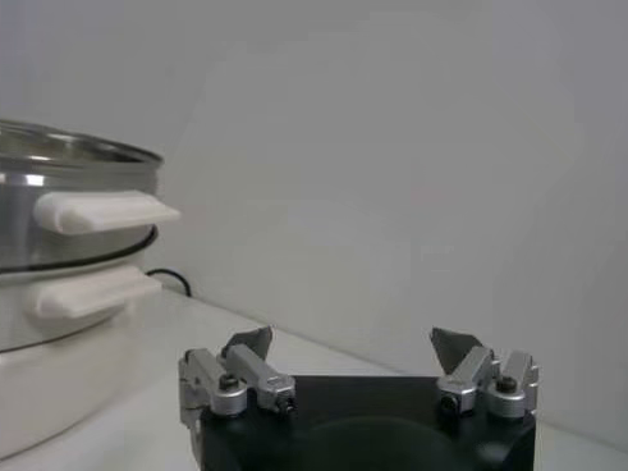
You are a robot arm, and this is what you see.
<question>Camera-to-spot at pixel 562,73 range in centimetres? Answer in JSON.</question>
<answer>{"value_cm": 43.3}</answer>
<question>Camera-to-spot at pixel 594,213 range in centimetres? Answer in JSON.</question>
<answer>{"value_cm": 43.3}</answer>
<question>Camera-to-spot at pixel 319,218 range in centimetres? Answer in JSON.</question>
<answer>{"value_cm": 56.1}</answer>
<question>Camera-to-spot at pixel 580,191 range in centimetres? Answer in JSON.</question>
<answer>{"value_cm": 43.7}</answer>
